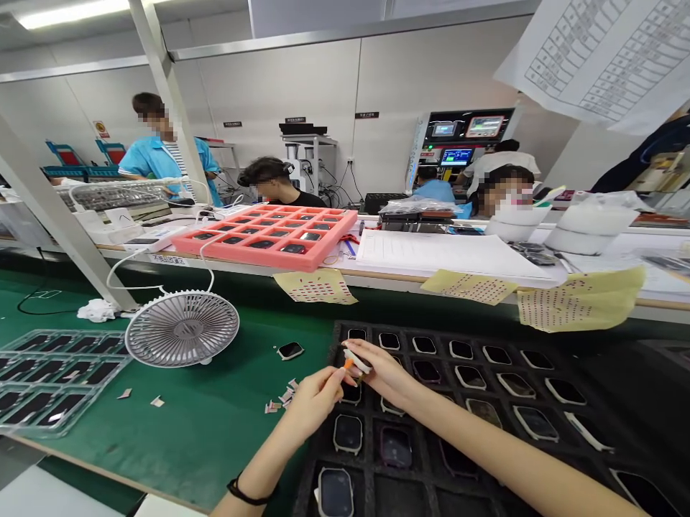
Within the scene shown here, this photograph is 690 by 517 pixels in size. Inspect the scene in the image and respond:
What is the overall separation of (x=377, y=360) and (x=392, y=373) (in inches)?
1.06

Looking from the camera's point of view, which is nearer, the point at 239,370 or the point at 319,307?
the point at 239,370

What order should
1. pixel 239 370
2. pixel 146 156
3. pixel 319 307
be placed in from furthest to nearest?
pixel 146 156 → pixel 319 307 → pixel 239 370

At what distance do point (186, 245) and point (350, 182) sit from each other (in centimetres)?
328.3

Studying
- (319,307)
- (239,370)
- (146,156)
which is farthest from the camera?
(146,156)

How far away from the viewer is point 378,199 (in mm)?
2535

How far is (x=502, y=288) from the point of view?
386 millimetres

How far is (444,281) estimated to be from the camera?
1.266 feet

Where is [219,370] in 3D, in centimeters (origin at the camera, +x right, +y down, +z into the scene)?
(-24.7, 29.3, 41.9)

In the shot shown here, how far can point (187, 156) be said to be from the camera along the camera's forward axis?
691mm

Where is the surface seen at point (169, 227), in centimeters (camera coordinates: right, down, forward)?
(-42.8, -10.0, 50.8)

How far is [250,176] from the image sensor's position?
41.79 inches

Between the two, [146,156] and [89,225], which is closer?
[89,225]

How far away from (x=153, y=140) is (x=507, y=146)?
9.731 ft

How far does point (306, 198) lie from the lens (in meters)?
1.28

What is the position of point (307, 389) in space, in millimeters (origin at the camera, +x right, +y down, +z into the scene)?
(-49, 225, 289)

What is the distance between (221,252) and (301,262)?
0.16 metres

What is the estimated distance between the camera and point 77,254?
43.4 centimetres

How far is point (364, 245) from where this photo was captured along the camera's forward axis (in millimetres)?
498

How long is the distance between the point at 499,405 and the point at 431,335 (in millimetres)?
164

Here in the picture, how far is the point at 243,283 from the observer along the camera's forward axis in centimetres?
100.3

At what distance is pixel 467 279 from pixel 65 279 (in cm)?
119.5
